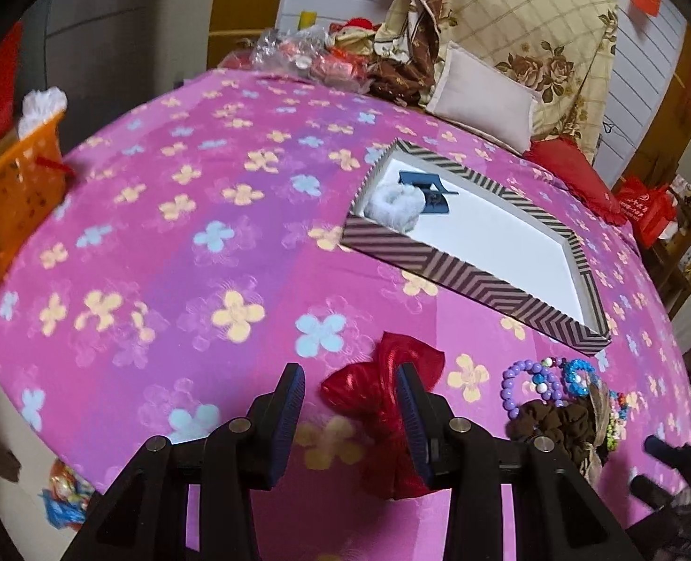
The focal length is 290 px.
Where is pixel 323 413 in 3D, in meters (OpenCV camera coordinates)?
(-0.014, 0.084, 0.168)

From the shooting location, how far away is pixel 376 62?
30.09 inches

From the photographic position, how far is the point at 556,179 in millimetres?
599

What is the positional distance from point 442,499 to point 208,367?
7.03 inches

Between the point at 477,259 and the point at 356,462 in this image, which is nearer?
the point at 356,462

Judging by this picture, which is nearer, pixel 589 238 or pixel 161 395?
pixel 161 395

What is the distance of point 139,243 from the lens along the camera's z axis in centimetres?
21.9

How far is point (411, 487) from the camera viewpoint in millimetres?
130

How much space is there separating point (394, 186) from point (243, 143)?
0.24 m

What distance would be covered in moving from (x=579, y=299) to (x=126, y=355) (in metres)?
0.50

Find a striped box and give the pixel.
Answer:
[450,272]

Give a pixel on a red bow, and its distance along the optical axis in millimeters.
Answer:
(379, 389), 164 millimeters

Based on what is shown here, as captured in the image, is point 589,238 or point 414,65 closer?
point 589,238

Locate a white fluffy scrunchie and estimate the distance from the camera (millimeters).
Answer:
(396, 206), 237 millimeters

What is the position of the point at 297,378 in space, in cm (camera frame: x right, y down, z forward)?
(-1.9, 3.8, 10.7)

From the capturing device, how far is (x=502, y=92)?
2.543 ft

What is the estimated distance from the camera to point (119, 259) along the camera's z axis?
20.3 centimetres

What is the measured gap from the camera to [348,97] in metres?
0.62

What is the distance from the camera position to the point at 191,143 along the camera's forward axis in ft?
1.14

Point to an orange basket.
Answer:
(9, 206)

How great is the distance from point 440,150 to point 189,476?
1.905 ft

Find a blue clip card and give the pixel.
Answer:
(428, 187)
